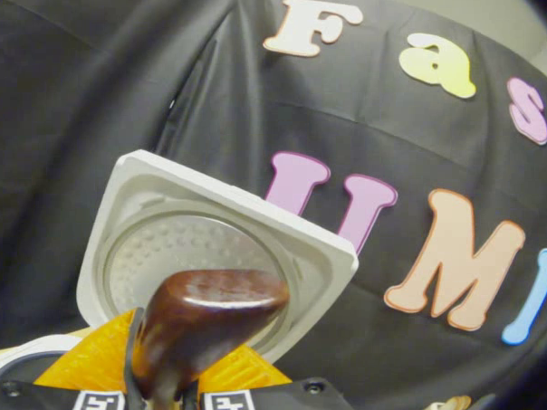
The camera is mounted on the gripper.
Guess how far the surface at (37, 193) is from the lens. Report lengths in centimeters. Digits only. 56.2
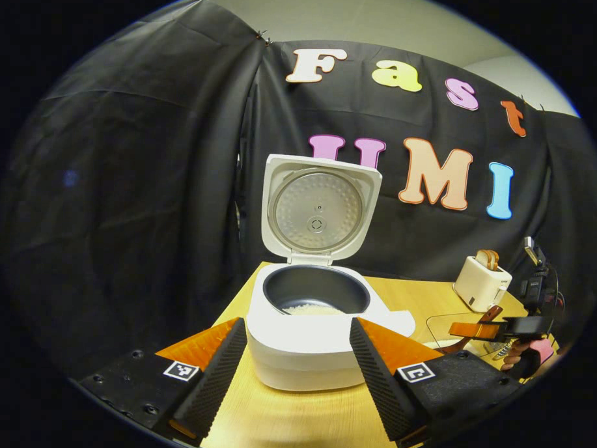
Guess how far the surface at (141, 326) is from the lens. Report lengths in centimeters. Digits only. 42.8
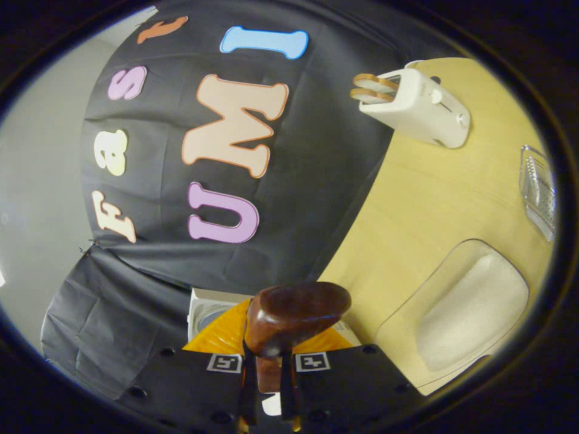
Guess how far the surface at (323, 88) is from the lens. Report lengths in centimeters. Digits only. 46.8
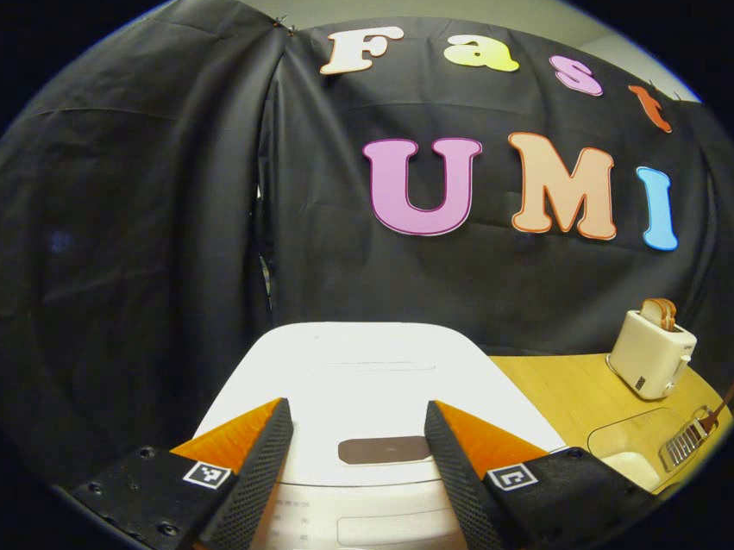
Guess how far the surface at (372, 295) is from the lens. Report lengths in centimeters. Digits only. 70.9
